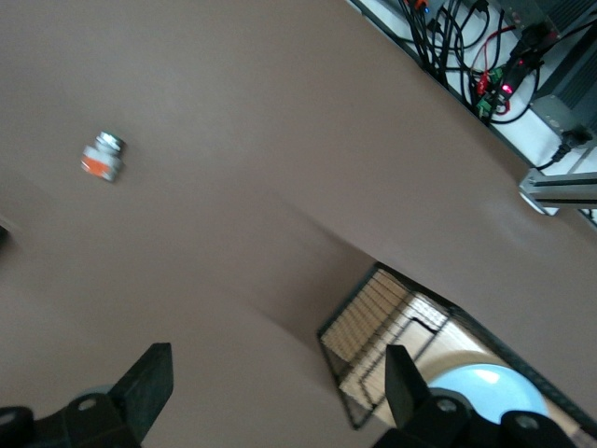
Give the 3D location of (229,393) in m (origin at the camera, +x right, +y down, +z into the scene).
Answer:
(-0.118, 0.268, 0.584)

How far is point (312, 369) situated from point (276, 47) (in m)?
0.513

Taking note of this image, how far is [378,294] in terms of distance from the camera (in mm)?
558

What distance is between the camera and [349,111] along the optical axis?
0.567 metres

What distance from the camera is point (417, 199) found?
1.928 feet

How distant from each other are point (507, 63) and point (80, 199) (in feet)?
2.250

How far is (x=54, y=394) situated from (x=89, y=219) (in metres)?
0.280

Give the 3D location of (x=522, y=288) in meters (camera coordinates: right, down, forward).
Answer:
(0.380, 0.104, 0.615)

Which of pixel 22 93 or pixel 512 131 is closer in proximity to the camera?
pixel 22 93

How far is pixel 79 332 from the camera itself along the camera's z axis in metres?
0.556

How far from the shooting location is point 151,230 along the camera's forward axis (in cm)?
55.5

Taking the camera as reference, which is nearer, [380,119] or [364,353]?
[364,353]

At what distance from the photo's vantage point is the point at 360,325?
1.803 ft

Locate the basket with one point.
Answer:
(373, 322)

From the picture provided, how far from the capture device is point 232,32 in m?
0.543

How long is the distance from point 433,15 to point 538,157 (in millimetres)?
287

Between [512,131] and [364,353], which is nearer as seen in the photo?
[364,353]

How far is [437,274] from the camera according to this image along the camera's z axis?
0.600 meters
